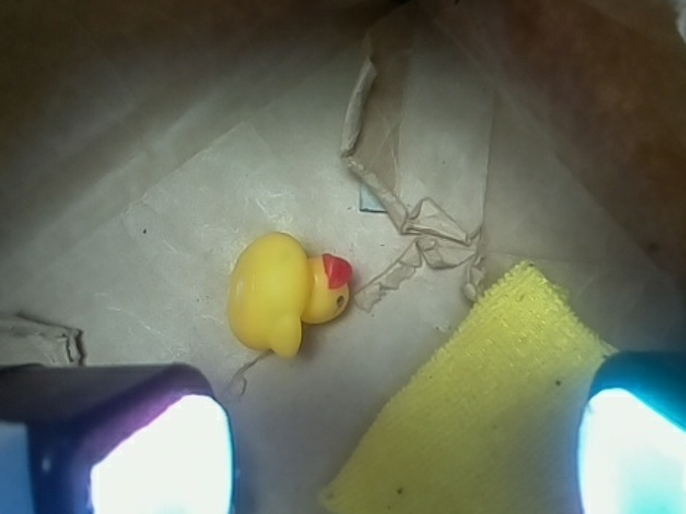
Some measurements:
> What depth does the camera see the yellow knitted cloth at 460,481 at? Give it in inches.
Approximately 4.4 in
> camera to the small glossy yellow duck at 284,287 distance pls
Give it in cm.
Approximately 12.4 cm
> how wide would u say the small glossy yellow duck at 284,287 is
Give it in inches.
Approximately 1.1 in
